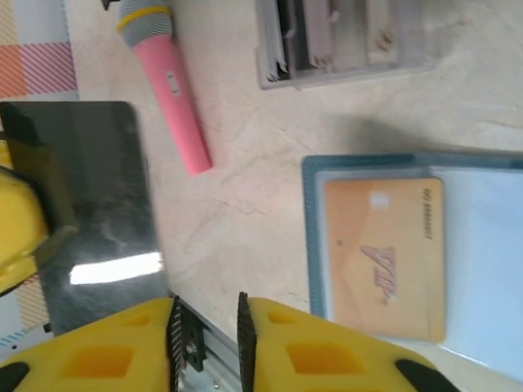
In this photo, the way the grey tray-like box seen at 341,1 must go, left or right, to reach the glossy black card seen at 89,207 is left.
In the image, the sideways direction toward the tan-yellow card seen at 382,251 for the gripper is right.
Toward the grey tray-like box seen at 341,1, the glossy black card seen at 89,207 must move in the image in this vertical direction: up.
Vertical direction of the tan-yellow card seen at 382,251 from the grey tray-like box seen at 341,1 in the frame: down
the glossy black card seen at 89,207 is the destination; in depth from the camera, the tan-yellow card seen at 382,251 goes closer
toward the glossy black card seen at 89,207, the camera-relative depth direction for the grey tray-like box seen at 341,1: closer
